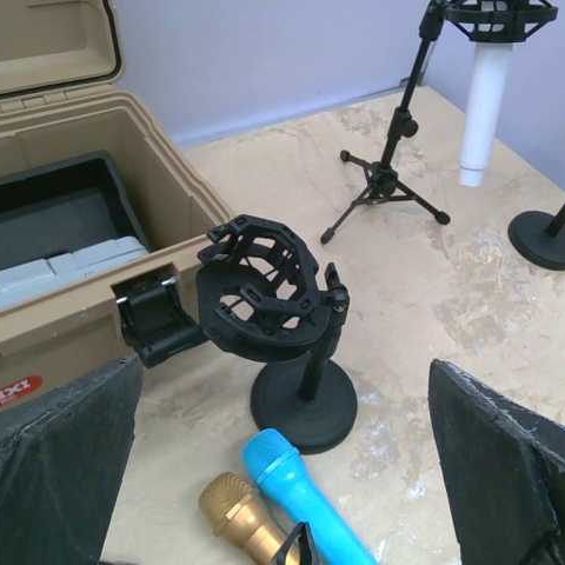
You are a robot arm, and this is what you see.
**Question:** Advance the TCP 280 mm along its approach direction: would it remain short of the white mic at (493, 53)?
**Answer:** Yes

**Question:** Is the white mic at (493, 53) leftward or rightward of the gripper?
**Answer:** right

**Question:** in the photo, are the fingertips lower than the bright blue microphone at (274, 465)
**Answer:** No

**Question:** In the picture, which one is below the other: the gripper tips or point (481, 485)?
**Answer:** Point (481, 485)

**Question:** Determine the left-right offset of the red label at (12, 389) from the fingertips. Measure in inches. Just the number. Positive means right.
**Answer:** -9.3

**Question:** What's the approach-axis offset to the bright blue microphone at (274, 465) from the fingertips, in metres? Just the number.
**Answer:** 0.094

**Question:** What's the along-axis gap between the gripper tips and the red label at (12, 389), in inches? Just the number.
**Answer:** 5.1

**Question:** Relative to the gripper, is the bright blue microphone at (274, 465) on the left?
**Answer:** Yes

